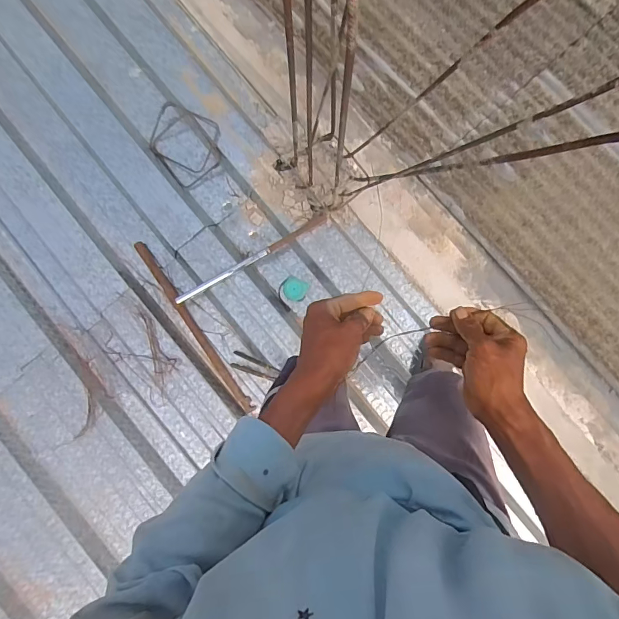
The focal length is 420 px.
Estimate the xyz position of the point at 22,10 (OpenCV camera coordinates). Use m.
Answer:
(-1.024, -1.066, 1.489)

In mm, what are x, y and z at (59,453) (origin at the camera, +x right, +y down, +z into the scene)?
(-867, 497, 1443)

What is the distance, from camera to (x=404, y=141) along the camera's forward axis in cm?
192.4

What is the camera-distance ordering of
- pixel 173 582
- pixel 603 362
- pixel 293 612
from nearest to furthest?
pixel 293 612 < pixel 173 582 < pixel 603 362

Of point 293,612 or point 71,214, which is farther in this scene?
point 71,214

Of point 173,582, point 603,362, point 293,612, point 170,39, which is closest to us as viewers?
point 293,612

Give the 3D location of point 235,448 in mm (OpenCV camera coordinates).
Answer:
(-69, 129, 388)

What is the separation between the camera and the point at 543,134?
191.8 centimetres

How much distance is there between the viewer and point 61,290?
1.471m

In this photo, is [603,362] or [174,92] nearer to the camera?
[174,92]

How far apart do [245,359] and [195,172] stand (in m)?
0.682

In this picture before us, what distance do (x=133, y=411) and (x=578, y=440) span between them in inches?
59.19

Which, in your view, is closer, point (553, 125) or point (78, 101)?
point (78, 101)

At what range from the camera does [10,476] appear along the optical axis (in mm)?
1411

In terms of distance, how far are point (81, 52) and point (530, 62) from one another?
6.217ft

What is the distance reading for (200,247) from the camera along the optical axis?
140.4cm

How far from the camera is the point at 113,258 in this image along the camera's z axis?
144.4 cm

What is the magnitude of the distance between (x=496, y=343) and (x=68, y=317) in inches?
56.78

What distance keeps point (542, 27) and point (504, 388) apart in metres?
2.211

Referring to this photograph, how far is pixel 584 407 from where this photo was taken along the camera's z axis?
1546 mm

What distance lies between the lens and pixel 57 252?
145.5 cm

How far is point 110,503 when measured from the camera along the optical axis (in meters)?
1.466

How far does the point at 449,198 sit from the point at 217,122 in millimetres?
1041
